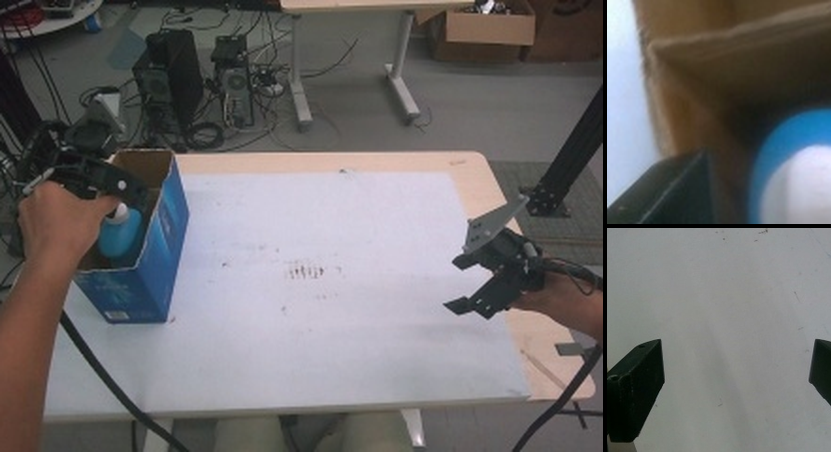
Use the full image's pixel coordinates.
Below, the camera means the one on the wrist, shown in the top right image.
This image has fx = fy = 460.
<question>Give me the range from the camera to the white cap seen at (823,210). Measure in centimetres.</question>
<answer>10.7 centimetres.</answer>
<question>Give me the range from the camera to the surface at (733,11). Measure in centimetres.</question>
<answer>32.5 centimetres.</answer>
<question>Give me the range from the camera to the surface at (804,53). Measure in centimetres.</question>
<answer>18.6 centimetres.</answer>
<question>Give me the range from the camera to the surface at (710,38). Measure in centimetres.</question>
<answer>16.0 centimetres.</answer>
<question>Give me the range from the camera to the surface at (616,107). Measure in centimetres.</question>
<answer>36.0 centimetres.</answer>
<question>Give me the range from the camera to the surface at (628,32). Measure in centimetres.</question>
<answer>36.8 centimetres.</answer>
